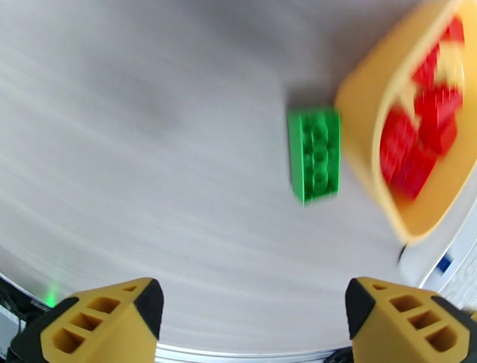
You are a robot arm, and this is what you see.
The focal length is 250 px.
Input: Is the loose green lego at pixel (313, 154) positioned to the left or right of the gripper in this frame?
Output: Right.
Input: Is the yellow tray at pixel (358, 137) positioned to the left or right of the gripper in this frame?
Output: Right.
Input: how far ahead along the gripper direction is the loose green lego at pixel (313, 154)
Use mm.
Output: 96 mm.
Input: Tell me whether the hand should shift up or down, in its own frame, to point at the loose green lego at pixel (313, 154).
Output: Up.
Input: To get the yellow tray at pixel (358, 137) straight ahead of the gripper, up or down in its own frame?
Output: Up.
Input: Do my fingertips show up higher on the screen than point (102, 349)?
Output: Yes.
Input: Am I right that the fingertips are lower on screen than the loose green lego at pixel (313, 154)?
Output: Yes.
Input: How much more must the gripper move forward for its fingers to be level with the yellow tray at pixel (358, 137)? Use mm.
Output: 77 mm.
